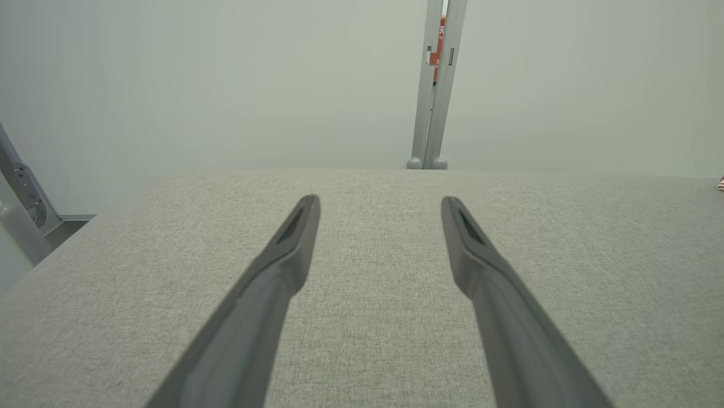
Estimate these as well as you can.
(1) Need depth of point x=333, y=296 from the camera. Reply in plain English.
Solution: Approximately 23.2 centimeters.
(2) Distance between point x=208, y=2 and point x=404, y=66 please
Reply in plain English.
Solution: Close to 40.6 centimeters.
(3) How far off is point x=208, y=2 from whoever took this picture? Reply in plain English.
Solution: Point x=208, y=2 sits about 54.4 centimeters away.
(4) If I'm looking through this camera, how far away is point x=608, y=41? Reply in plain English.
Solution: I'd estimate 59.2 centimeters.
